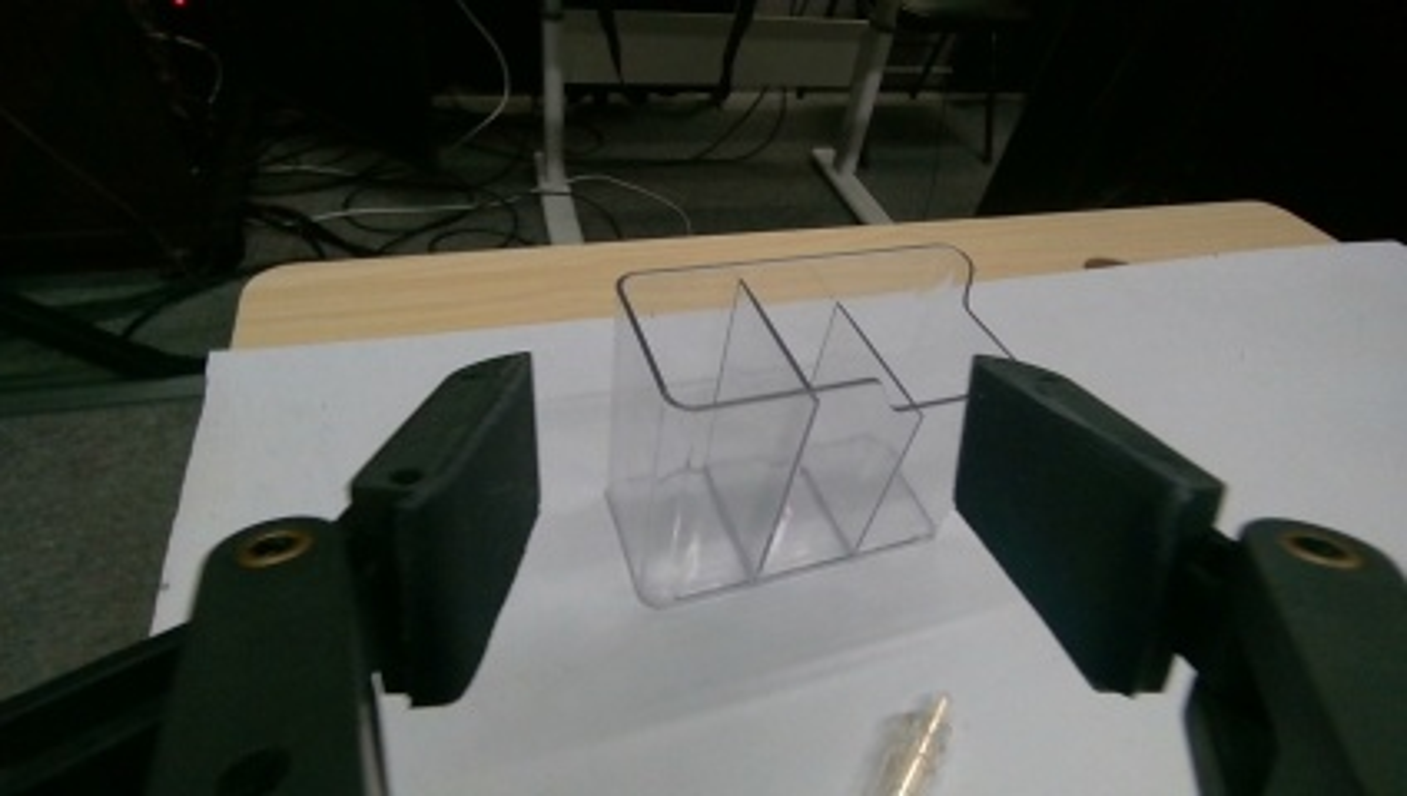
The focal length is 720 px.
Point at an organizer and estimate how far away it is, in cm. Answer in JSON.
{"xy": [731, 406], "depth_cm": 19.2}
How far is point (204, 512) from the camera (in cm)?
26.0
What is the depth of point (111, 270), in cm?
122.2
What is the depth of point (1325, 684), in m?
0.052
